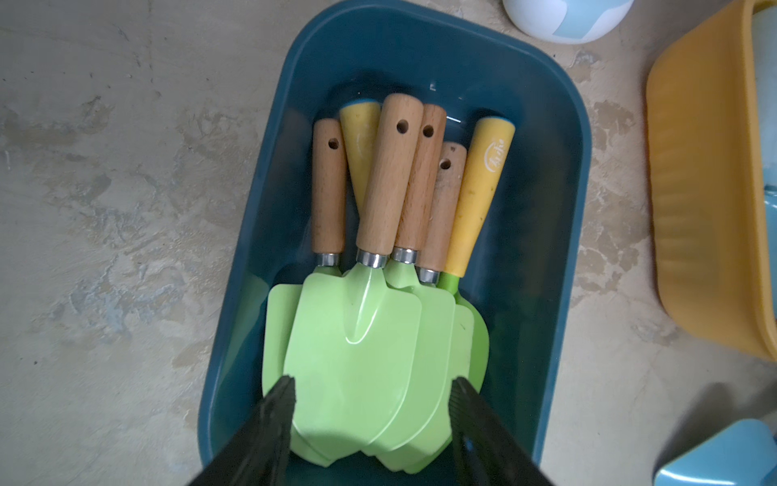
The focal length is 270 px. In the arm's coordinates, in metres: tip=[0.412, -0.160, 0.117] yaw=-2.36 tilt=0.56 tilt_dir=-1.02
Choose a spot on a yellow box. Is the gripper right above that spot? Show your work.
Yellow box: pixel (694, 108)
Spot straight below the gripper: (362, 338)
Offset right in the image: about 0.228 m
Offset up in the image: about 0.139 m
Image right, in the arm's axes = (cos(yaw), sin(yaw)) = (cos(-2.36), sin(-2.36)) = (-0.710, -0.704)
Image up, in the arm's axes = (-sin(yaw), cos(yaw)) = (0.704, -0.710)
Move = offset right * image right + offset up * image up = 0.228 * (-0.710, -0.704) + 0.139 * (0.704, -0.710) = (-0.064, -0.259) m
New position = tip + move = (0.412, -0.160) + (-0.064, -0.259) = (0.348, -0.419) m
Distance to move = sqrt((-0.064)^2 + (-0.259)^2) = 0.267 m
Lined up (within 0.02 m)? 0.267 >= 0.02, so no
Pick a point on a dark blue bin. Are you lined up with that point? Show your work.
Dark blue bin: pixel (376, 47)
Spot straight below the gripper: (362, 338)
Offset right in the image: about 0.006 m
Offset up in the image: about 0.156 m
Image right, in the arm's axes = (cos(yaw), sin(yaw)) = (cos(-2.36), sin(-2.36)) = (-0.710, -0.704)
Image up, in the arm's axes = (-sin(yaw), cos(yaw)) = (0.704, -0.710)
Move = offset right * image right + offset up * image up = 0.006 * (-0.710, -0.704) + 0.156 * (0.704, -0.710) = (0.106, -0.115) m
New position = tip + move = (0.412, -0.160) + (0.106, -0.115) = (0.518, -0.275) m
Distance to move = sqrt(0.106^2 + (-0.115)^2) = 0.156 m
Lined up (within 0.02 m)? 0.156 >= 0.02, so no
